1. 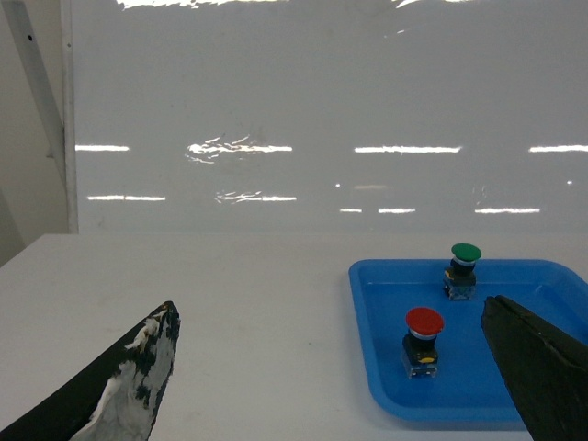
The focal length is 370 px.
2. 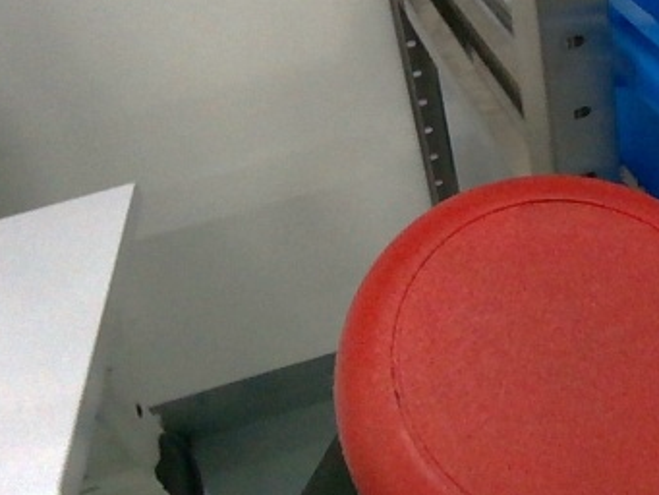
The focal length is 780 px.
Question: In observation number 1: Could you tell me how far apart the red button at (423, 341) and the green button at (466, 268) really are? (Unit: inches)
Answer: roughly 6.4 in

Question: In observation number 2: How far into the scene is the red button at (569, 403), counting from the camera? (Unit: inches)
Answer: The depth is 2.4 in.

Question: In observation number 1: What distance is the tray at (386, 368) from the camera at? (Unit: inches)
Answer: Depth: 16.1 in.

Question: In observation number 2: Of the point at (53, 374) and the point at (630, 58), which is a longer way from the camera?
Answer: The point at (53, 374) is more distant.

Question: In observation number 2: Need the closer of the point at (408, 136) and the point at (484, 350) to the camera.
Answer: the point at (484, 350)

